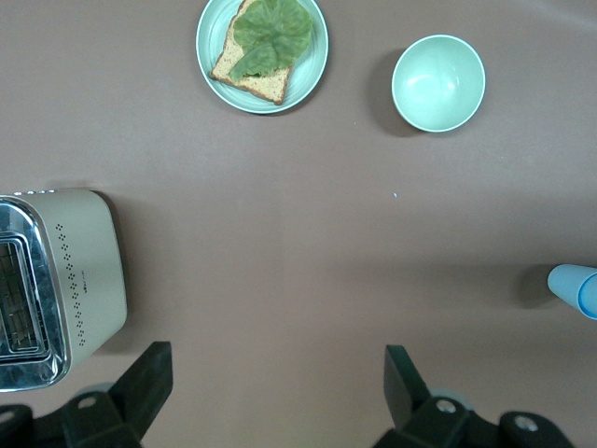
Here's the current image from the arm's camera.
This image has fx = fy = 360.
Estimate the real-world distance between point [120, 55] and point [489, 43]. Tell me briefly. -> The distance of point [120, 55] from point [489, 43] is about 579 millimeters.
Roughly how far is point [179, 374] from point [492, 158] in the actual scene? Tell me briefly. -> Point [179, 374] and point [492, 158] sit about 654 millimeters from each other.
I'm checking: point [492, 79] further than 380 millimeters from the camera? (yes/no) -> Yes.
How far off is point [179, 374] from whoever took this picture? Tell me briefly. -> The distance from the camera to point [179, 374] is 647 millimeters.
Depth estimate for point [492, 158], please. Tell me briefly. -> The photo places point [492, 158] at a depth of 586 millimeters.
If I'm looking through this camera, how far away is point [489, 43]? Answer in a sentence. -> Seen from the camera, point [489, 43] lies at a depth of 559 millimeters.
